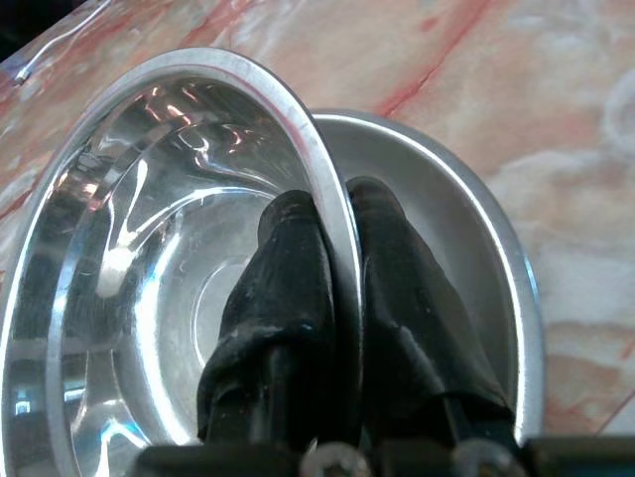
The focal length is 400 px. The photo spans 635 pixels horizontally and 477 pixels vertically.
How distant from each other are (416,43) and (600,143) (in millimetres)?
124

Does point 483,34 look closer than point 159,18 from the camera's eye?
Yes

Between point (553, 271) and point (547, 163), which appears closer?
point (553, 271)

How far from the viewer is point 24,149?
40.6cm

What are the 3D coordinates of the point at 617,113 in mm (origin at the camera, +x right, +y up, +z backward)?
(115, 46, -151)

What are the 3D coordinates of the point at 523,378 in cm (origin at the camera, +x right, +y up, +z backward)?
(5.4, -3.7, -10.3)

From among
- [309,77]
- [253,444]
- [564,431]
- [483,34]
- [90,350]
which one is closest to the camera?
[253,444]

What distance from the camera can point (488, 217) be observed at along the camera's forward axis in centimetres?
13.4

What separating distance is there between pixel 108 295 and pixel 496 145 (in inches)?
6.46

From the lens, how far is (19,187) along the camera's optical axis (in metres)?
0.355

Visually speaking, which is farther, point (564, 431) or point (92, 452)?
point (92, 452)

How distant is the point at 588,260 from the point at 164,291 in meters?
0.145

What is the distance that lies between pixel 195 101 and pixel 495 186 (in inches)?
4.35

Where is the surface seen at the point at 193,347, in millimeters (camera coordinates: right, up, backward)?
(-43, -40, -141)

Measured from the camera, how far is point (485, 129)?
17.0cm

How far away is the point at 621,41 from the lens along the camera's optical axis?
171 mm

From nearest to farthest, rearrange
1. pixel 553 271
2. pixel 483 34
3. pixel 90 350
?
pixel 553 271, pixel 90 350, pixel 483 34

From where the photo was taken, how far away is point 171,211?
0.483ft

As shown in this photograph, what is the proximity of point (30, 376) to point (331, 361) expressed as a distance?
131 millimetres

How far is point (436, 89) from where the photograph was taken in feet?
0.652

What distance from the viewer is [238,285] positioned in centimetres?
6.3

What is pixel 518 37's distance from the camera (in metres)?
0.199
